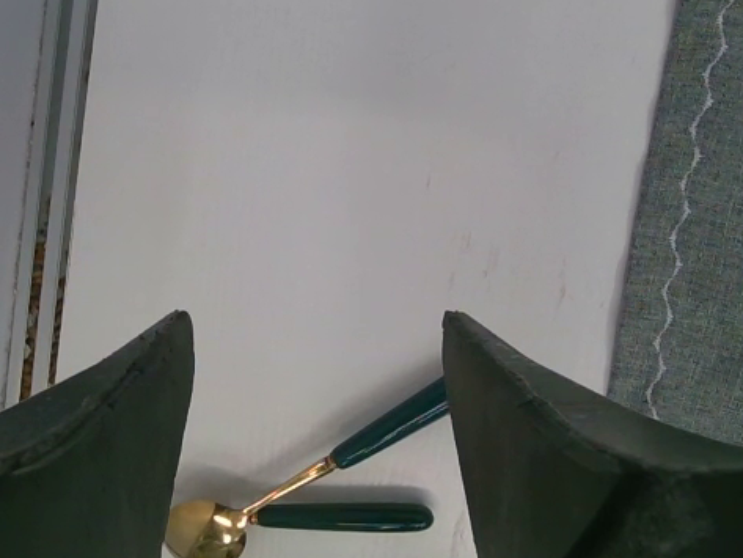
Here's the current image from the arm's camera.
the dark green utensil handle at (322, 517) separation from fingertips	18.2 cm
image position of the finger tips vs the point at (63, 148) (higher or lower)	lower
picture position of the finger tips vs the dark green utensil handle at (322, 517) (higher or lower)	higher
